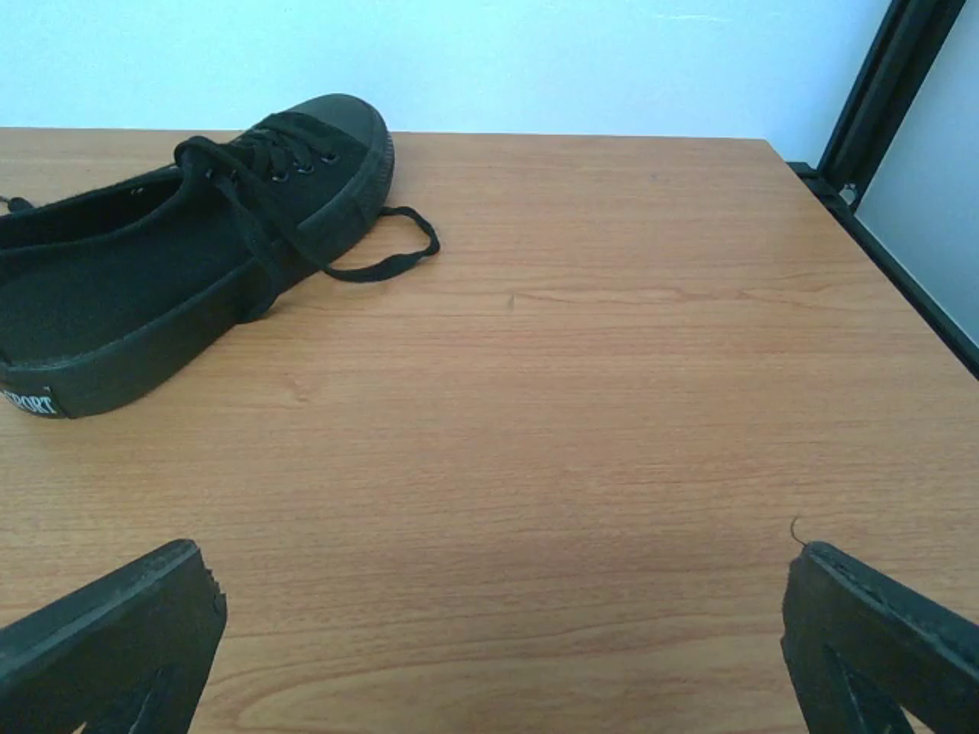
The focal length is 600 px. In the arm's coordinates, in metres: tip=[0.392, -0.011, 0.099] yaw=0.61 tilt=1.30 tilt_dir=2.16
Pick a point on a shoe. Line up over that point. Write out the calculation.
Shoe: pixel (124, 276)
Going straight down, the gripper lands: below the image
Gap right in the image ≈ -0.141 m
Gap up in the image ≈ 0.142 m
Image right, in the arm's axes = (cos(yaw), sin(yaw)) = (cos(0.61), sin(0.61)) = (0.820, 0.573)
Image up, in the arm's axes = (-sin(yaw), cos(yaw)) = (-0.573, 0.820)
Move = gap right × image right + gap up × image up = -0.141 × (0.820, 0.573) + 0.142 × (-0.573, 0.820) = (-0.197, 0.036) m
Target = tip + move = (0.392, -0.011) + (-0.197, 0.036) = (0.195, 0.025) m
Distance to move = √((-0.197)² + 0.036²) = 0.200 m
Lined up before moving (within 0.02 m)? 0.200 ≥ 0.02, so no
